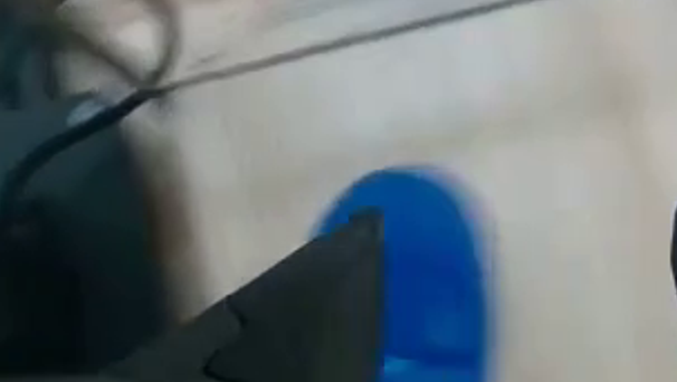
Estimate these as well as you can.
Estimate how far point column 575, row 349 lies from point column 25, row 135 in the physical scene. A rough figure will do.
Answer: ~203 mm
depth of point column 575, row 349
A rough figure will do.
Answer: ~249 mm
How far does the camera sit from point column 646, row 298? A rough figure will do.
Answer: ~249 mm
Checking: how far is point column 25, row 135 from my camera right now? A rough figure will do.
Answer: ~267 mm
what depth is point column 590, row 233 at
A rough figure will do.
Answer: ~254 mm
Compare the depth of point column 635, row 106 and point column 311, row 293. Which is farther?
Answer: Point column 635, row 106
